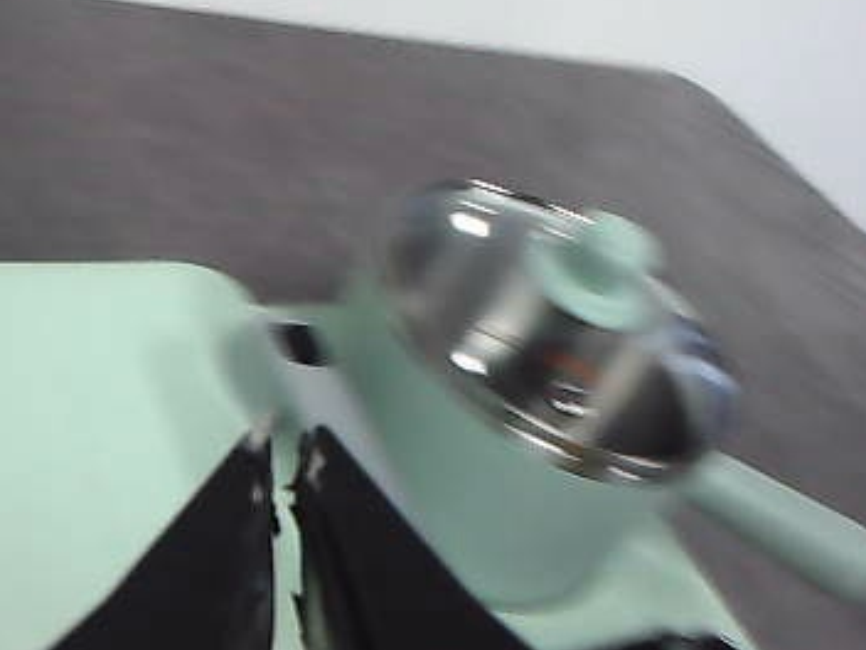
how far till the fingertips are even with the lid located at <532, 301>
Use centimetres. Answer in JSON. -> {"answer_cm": 27.6}
